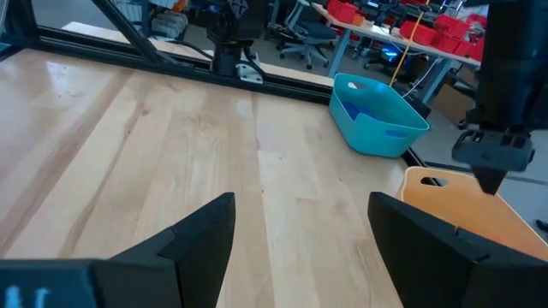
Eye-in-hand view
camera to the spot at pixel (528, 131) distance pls 269 millimetres.
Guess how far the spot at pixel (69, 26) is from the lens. 574 millimetres.
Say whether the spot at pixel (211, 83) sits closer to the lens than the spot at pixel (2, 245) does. No.
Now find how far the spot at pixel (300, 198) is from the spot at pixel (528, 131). 255 millimetres.
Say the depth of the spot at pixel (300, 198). 379 millimetres.
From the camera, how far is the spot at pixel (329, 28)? 3250 millimetres.
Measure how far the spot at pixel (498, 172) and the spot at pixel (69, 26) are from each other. 772 millimetres.
